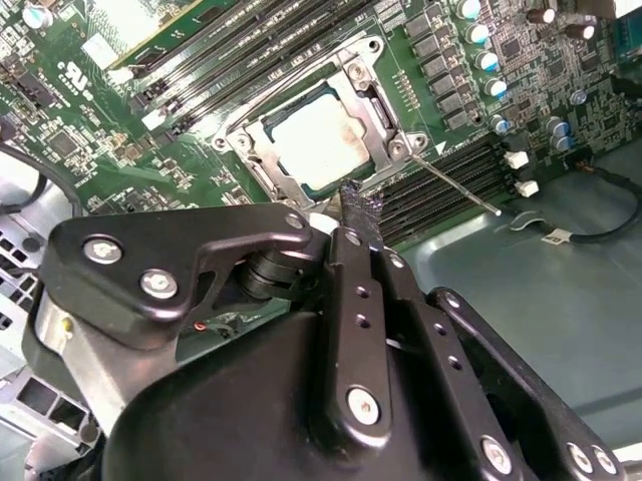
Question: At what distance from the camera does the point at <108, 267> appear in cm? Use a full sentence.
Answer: The camera sees the point at <108, 267> at a depth of 6.9 centimetres.

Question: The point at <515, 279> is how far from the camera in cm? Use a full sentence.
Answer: The z-distance from the camera to the point at <515, 279> is 20.2 centimetres.

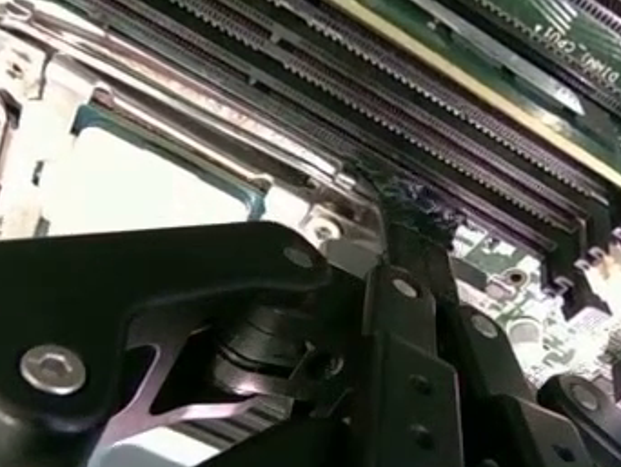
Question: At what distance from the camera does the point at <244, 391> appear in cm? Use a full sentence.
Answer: The camera sees the point at <244, 391> at a depth of 10.8 centimetres.

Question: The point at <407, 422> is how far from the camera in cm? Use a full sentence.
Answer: The z-distance from the camera to the point at <407, 422> is 8.1 centimetres.

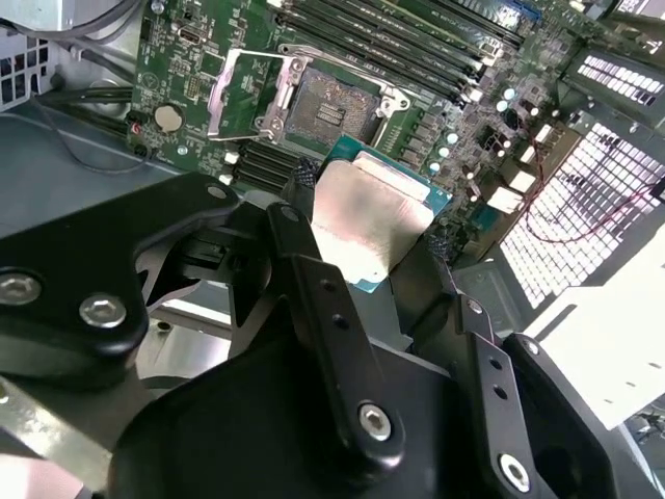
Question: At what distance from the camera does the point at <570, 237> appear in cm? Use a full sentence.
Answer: The camera sees the point at <570, 237> at a depth of 26.2 centimetres.

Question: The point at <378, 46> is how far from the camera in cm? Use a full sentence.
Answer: The z-distance from the camera to the point at <378, 46> is 28.2 centimetres.

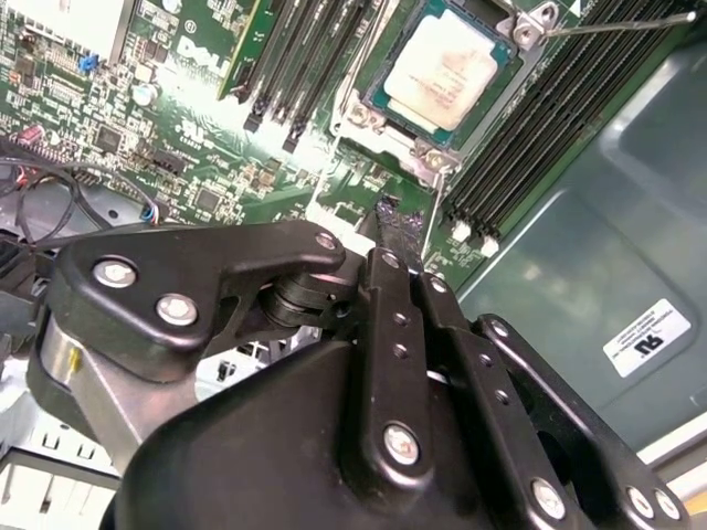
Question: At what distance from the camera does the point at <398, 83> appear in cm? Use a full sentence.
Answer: The camera sees the point at <398, 83> at a depth of 20.7 centimetres.

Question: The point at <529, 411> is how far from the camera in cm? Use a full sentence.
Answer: The z-distance from the camera to the point at <529, 411> is 10.7 centimetres.

